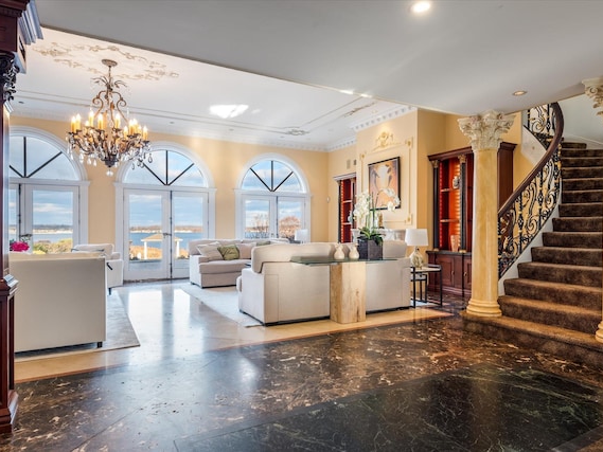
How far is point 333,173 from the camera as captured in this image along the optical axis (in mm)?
11331

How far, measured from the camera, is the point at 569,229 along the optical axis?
5.11m

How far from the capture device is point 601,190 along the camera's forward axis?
5226mm

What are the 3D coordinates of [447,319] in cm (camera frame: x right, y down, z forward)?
(203, 129, 519)

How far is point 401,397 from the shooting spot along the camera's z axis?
110 inches

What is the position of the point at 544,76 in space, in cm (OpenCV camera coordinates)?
(225, -138, 344)

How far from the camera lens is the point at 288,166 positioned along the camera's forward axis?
11106mm

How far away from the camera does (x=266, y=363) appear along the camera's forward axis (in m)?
3.52

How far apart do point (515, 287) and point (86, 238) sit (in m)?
8.48

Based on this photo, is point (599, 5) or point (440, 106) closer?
point (599, 5)

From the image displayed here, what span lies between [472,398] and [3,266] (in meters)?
3.28

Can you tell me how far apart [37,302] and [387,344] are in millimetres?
3555

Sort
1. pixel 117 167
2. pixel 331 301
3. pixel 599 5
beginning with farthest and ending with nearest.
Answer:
pixel 117 167 → pixel 331 301 → pixel 599 5

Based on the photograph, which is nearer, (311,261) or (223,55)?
(223,55)

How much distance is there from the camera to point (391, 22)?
254 cm

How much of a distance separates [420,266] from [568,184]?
2.46 m

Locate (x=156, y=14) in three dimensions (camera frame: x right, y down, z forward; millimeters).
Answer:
(-933, -1364, 2459)

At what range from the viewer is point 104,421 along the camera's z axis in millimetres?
2491

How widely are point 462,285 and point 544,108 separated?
136 inches

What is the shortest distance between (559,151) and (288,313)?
15.6 feet

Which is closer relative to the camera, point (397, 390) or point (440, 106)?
point (397, 390)

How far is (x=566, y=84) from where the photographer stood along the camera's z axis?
3.62m

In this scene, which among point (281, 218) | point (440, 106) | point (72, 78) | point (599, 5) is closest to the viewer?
point (599, 5)
